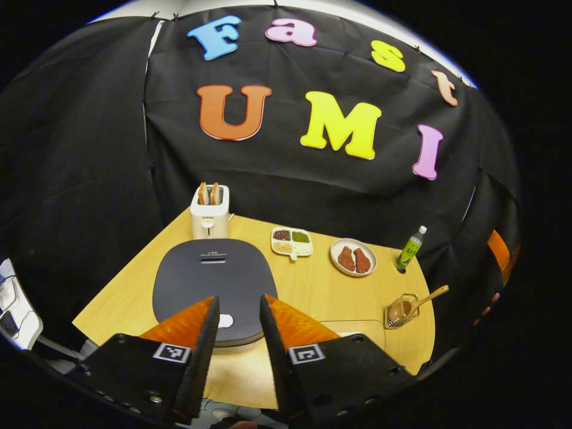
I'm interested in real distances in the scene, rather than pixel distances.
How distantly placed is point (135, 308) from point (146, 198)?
0.672 metres

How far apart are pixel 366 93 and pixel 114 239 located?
1.368 m

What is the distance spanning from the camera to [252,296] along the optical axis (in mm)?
261

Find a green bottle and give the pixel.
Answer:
[410,246]

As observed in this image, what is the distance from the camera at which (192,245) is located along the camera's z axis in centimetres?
33.3

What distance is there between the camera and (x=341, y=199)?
809 mm

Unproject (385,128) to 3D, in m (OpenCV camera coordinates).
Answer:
(0.439, -0.397, 0.641)

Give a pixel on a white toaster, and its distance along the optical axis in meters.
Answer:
(209, 212), 0.504 meters

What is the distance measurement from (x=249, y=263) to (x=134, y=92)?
0.907 meters

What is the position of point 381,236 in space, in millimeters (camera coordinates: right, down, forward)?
(472, 118, 847)

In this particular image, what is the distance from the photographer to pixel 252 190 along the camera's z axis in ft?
2.664

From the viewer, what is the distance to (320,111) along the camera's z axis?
0.637 metres

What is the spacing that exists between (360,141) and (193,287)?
783 mm

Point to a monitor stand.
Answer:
(7, 301)

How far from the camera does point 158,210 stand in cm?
85.1

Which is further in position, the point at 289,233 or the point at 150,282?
the point at 289,233

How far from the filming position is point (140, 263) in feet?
1.399

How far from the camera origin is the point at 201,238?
529mm

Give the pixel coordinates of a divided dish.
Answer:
(291, 242)

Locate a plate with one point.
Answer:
[354, 257]

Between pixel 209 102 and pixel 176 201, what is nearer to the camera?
pixel 209 102

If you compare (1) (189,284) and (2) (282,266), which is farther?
(2) (282,266)

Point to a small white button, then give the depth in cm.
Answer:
[224, 320], 21.4 cm
